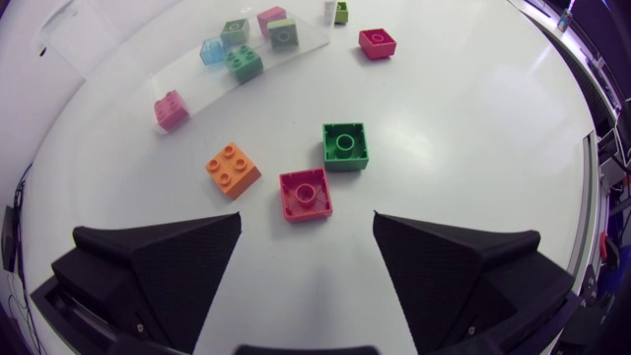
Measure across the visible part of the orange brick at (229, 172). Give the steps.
Real size ~ 3.1 cm
Endpoints: (216, 185), (247, 157)
Apparent size = sqrt((247 - 216)**2 + (185 - 157)**2) = 42 px
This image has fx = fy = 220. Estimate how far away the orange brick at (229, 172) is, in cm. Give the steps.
Distance from the camera = focal length * real size / apparent size = 220 * 3.1 / 42 = 16.2 cm
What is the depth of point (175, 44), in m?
0.256
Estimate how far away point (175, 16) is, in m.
0.218
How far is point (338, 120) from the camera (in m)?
0.195
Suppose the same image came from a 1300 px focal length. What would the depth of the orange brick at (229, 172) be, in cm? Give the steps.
Distance from the camera = focal length * real size / apparent size = 1300 * 3.1 / 42 = 96.0 cm
